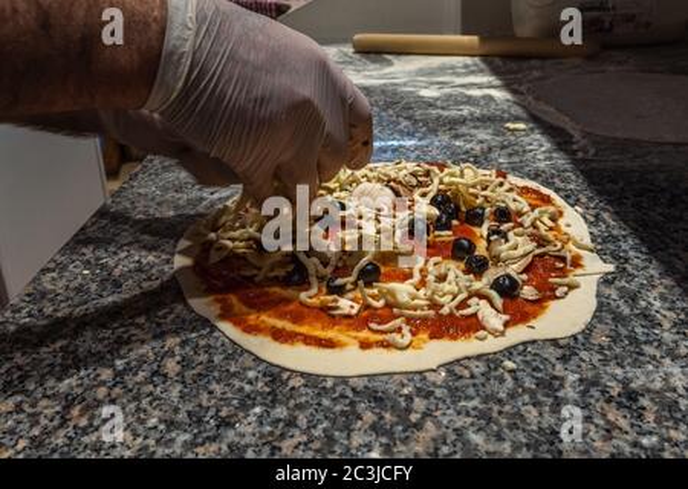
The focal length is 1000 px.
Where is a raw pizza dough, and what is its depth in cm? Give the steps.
Position in the image: (404, 359)
Endpoints: (199, 314), (593, 304)
Apparent span = √((593 − 199)² + (314 − 304)²) = 394 px
Actual span ≈ 30.0 cm
Depth = focal length × actual span ÷ apparent span = 1000 × 30.0 ÷ 394 = 76.1 cm
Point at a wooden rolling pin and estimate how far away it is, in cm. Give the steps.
Position in the image: (470, 46)
Endpoints: (353, 40), (598, 49)
Apparent span = √((598 − 353)² + (49 − 40)²) = 245 px
Actual span ≈ 37.7 cm
Depth = focal length × actual span ÷ apparent span = 1000 × 37.7 ÷ 245 = 153.9 cm
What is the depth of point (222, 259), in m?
0.883
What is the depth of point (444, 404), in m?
0.706
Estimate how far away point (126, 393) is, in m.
0.723
